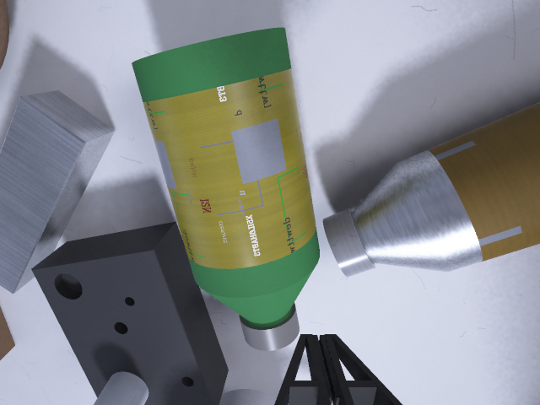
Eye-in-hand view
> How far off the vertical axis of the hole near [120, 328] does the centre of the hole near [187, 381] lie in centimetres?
5.1 centimeters.
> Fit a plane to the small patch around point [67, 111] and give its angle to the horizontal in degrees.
90 degrees.
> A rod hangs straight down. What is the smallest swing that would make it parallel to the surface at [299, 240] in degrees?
37 degrees.
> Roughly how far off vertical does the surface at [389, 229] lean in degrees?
54 degrees.
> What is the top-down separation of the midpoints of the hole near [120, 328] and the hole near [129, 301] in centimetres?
2.1 centimeters.
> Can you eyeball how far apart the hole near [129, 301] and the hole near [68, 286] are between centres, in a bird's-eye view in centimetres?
3.7 centimeters.
